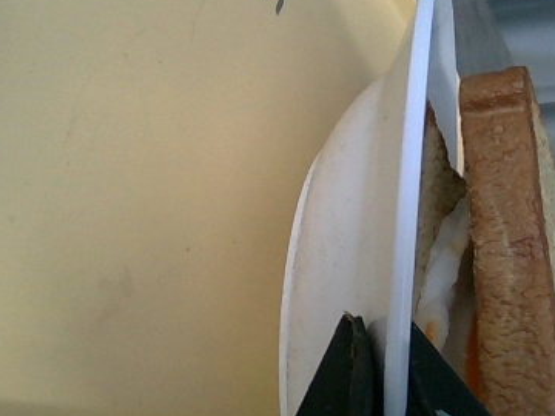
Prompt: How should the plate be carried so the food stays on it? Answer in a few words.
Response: Keep it level and steady.

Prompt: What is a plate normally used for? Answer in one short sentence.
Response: A plate is normally used for holding and serving food.

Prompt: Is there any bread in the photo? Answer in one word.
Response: Yes

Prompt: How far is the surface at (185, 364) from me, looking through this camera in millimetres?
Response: 172

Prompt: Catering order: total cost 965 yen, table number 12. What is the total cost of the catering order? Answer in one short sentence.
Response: The total cost of the catering order is 965 yen.

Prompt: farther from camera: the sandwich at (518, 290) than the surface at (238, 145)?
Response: no

